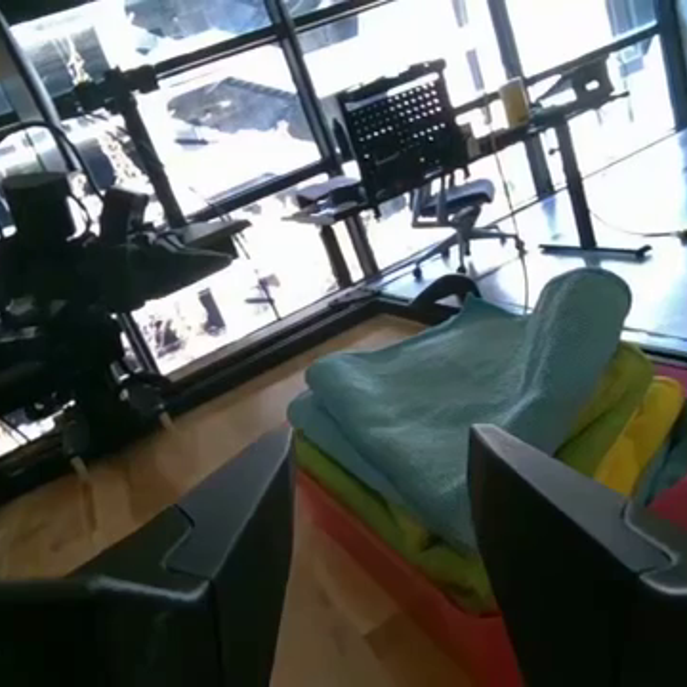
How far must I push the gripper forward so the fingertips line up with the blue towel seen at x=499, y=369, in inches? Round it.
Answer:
9
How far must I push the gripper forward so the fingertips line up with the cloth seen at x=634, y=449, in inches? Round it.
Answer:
7
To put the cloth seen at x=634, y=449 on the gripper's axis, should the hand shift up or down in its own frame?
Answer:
down
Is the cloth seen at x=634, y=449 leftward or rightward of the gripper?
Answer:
right
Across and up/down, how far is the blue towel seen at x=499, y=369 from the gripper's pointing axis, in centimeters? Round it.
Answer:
right: 9 / down: 8
